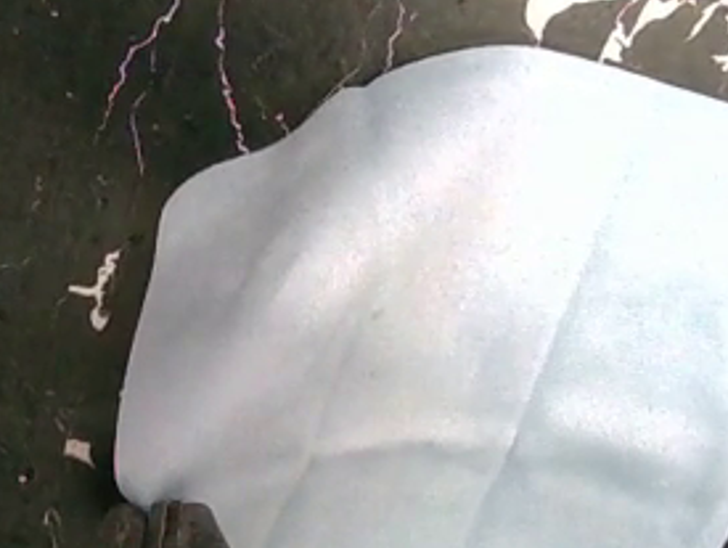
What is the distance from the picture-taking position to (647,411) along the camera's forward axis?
198 millimetres

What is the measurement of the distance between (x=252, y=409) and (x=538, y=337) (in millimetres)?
54

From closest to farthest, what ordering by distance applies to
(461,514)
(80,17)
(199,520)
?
(199,520)
(80,17)
(461,514)

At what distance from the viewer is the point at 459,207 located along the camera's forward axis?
0.18 meters

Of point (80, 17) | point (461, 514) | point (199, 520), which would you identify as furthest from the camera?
point (461, 514)

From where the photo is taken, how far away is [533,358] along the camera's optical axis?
7.60 inches

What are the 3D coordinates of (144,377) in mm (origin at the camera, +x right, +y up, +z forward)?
(-42, -20, 197)

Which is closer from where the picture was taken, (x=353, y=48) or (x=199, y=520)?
(x=199, y=520)

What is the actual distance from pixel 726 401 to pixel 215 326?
9.4 centimetres

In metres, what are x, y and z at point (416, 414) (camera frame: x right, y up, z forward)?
(0.010, -0.026, 0.195)

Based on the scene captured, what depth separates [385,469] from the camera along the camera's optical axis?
0.20 metres

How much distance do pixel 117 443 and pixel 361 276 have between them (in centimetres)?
5.9

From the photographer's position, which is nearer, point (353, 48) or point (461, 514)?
point (353, 48)

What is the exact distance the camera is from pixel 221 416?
0.20m

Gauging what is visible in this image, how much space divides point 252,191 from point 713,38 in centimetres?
7.8

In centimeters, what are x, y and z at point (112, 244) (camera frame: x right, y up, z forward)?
(-4.6, 0.5, 19.0)

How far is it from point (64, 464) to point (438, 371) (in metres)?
0.08

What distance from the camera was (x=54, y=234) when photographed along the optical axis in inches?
7.44

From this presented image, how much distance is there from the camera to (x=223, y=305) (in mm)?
191

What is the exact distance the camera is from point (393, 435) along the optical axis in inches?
7.75

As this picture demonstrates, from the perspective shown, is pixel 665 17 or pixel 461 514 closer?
pixel 665 17

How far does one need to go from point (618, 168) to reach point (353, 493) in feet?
0.25

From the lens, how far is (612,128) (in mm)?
184
